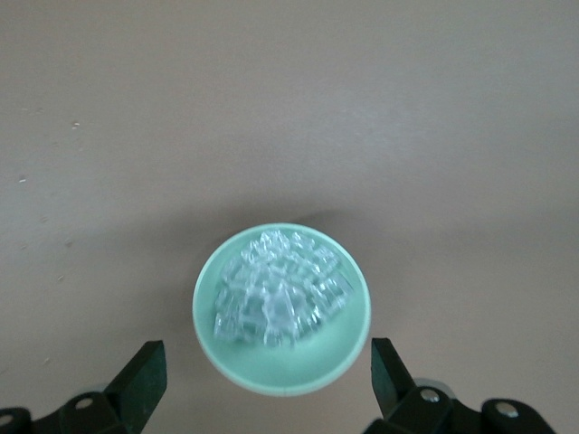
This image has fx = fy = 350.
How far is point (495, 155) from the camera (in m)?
0.300
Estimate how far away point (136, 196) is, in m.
0.310
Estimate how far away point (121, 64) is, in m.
0.297
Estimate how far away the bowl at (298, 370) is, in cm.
26.5
